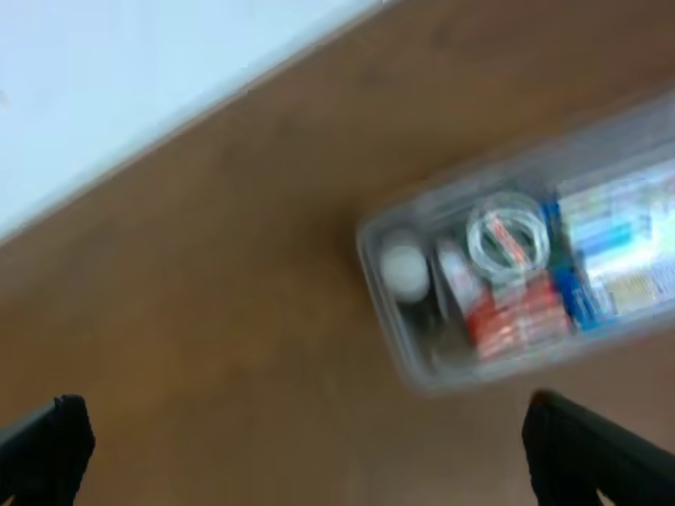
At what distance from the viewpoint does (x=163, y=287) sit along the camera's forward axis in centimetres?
49.9

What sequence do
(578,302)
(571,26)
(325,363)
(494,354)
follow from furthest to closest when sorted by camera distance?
(571,26) > (325,363) > (494,354) > (578,302)

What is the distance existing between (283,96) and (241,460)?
0.397 meters

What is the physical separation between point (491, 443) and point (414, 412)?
61 mm

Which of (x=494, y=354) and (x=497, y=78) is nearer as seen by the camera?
(x=494, y=354)

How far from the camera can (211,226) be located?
0.506m

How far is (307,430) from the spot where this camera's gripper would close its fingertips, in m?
0.331

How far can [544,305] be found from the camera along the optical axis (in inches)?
13.73

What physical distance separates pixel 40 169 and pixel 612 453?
0.684 metres

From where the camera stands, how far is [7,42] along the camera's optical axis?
1.438 feet

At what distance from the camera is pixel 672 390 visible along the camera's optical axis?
33.8 cm

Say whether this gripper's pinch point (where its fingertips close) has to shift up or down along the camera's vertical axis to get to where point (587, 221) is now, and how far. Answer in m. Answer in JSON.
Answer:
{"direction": "up", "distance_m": 0.057}

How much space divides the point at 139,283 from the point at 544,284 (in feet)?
1.361

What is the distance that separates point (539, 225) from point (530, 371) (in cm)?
11.5

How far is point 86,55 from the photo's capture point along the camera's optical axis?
0.478 m

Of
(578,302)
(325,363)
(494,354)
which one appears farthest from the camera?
(325,363)

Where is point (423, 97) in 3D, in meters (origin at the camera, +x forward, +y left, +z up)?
(0.478, -0.088, 0.160)

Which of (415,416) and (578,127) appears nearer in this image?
(415,416)

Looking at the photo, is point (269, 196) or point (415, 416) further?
point (269, 196)

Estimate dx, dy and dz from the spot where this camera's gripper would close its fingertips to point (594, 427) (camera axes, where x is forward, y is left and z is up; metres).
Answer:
(-0.015, -0.052, 0.005)

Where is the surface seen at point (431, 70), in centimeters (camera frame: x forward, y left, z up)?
(48.6, -9.6, 19.0)

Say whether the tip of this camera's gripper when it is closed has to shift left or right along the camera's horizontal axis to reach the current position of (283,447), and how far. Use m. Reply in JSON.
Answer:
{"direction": "left", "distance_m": 0.039}

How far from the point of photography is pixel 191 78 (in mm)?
547

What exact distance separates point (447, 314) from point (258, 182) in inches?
9.84

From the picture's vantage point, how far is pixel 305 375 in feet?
1.374

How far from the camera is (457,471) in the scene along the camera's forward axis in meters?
0.359

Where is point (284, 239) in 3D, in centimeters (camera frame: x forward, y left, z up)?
(47.3, 5.6, 1.4)
